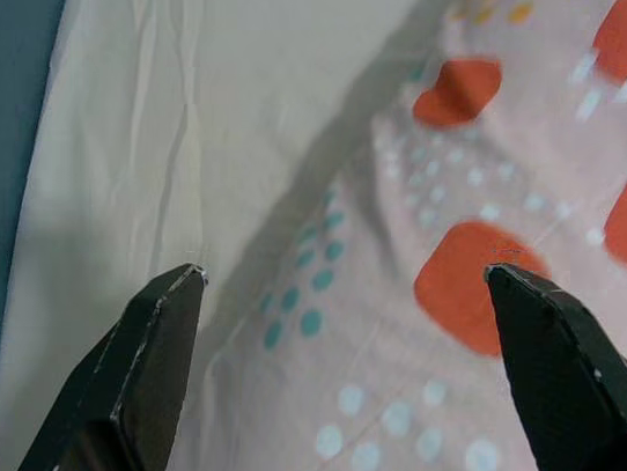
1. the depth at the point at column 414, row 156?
roughly 27.6 cm
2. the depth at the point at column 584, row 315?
roughly 8.4 cm
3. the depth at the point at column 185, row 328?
roughly 9.9 cm
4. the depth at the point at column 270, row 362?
roughly 24.5 cm
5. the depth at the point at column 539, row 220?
roughly 22.5 cm
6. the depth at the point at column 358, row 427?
roughly 21.0 cm
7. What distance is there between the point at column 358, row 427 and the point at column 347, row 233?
roughly 10.6 cm
